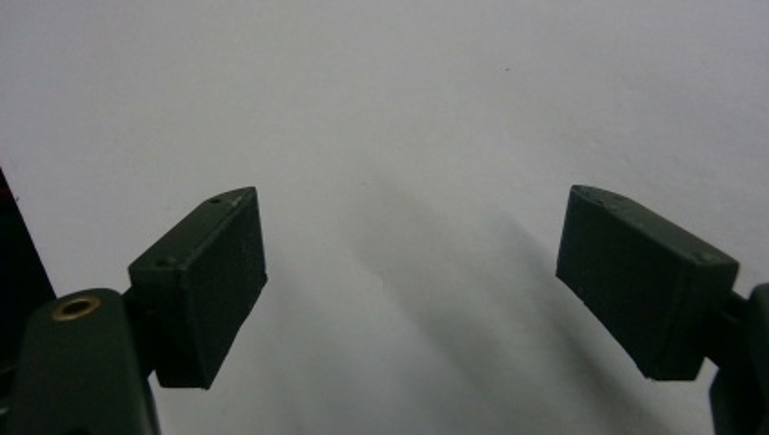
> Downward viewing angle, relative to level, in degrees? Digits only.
66
